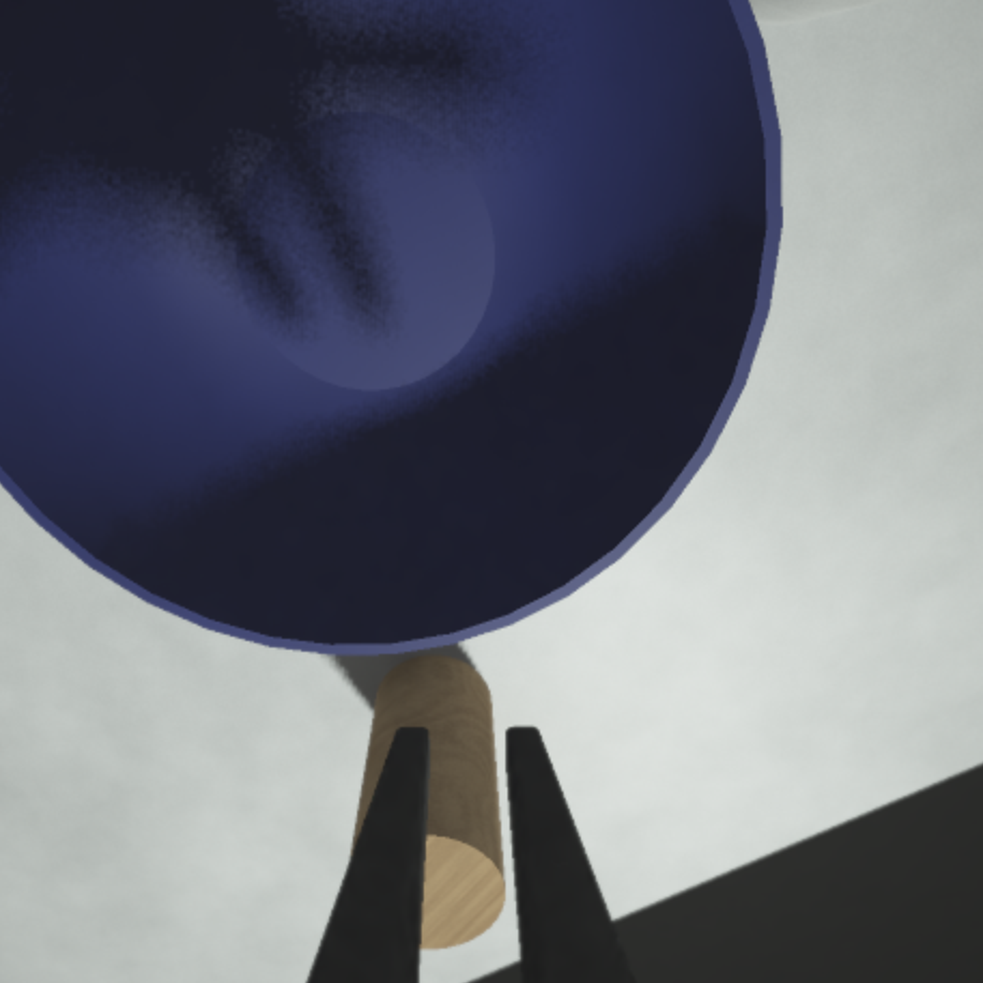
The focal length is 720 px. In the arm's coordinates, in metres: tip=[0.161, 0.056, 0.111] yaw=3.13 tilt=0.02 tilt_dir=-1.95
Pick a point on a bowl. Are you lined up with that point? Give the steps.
Bowl: pixel (330, 252)
Going straight down, the gripper lands at: (465, 633)
Offset right in the image ≈ -0.036 m
Offset up in the image ≈ 0.085 m
Image right, in the arm's axes = (cos(yaw), sin(yaw)) = (cos(3.13), sin(3.13)) = (-1.000, 0.012)
Image up, in the arm's axes = (-sin(yaw), cos(yaw)) = (-0.012, -1.000)
Move = offset right * image right + offset up * image up = -0.036 * (-1.000, 0.012) + 0.085 * (-0.012, -1.000) = (0.035, -0.085) m
Target = tip + move = (0.161, 0.056) + (0.035, -0.085) = (0.196, -0.029) m
Length of the move = sqrt(0.035^2 + (-0.085)^2) = 0.092 m
Lined up (within 0.02 m)? 0.092 >= 0.02, so no
